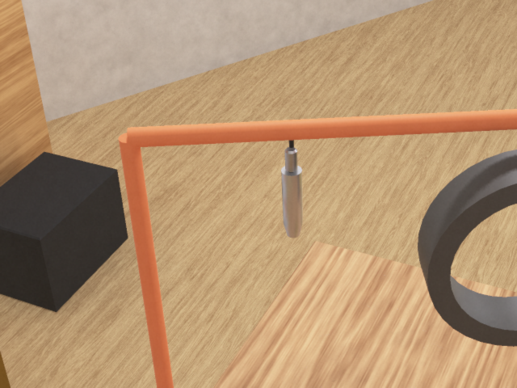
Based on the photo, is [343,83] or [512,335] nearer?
[512,335]

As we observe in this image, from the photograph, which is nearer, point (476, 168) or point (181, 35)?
point (476, 168)

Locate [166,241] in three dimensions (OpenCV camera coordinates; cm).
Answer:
(-24.7, 12.7, 242.9)

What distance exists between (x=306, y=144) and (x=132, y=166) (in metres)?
2.430

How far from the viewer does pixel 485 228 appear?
241.3cm

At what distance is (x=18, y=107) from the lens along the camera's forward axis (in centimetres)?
237.0

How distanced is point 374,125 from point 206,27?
2.846 m

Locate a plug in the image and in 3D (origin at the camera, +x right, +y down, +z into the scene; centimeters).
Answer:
(292, 194), at (1.5, 0.0, 39.9)

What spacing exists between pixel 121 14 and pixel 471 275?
56.96 inches

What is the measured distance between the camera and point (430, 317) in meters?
0.791

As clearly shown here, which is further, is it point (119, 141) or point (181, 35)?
point (181, 35)

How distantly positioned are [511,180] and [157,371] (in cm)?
20.4

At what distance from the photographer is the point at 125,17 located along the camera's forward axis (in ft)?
9.765

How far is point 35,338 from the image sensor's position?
2.138 metres

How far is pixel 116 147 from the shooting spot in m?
2.844

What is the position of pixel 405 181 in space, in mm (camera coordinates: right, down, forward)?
(427, -36, 2614)

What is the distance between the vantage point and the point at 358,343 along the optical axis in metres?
0.769

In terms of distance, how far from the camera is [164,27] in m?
3.074
